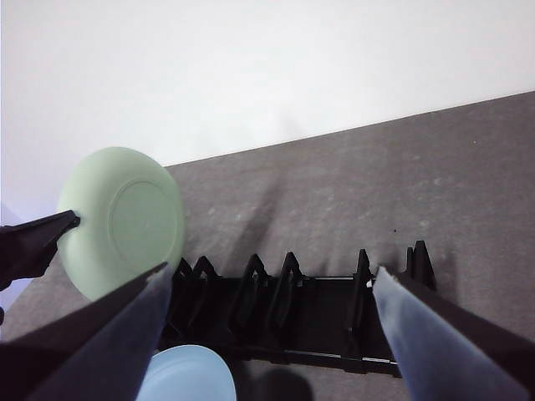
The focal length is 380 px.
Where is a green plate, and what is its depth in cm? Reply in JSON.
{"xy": [126, 218], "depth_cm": 42.6}
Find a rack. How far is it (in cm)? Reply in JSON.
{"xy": [309, 314], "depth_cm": 48.0}
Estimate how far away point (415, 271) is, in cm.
38.8
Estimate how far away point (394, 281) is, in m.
0.114
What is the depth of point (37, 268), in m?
0.372
